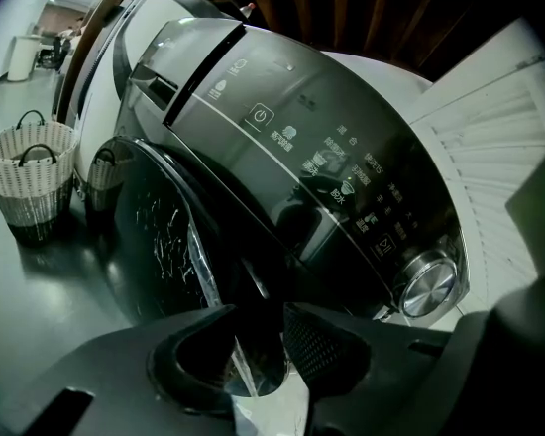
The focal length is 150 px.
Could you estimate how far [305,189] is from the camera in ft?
0.349

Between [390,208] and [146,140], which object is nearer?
[390,208]

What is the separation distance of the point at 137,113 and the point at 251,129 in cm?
18.0

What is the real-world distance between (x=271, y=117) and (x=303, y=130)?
0.026 m

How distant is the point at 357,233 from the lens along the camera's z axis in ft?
0.342

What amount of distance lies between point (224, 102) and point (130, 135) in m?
0.160

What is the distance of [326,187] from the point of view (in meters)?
0.103

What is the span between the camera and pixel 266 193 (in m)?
0.114

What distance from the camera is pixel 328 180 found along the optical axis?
0.101 meters

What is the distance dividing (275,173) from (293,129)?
0.113ft

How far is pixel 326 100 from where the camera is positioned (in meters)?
0.091

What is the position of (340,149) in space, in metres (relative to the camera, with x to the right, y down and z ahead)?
(0.047, -0.047, 0.096)

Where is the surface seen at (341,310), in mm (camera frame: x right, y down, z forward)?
(67, 86, 121)

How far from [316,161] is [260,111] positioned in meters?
0.057

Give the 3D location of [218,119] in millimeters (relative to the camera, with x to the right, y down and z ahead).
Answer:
(-43, -84, 110)

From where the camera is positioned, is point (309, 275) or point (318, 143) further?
point (309, 275)

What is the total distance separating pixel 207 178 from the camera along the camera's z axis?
12.4 cm

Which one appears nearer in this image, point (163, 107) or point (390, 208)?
point (390, 208)

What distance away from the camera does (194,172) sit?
0.429 ft

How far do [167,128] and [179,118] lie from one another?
19 millimetres

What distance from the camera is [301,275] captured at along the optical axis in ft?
0.401
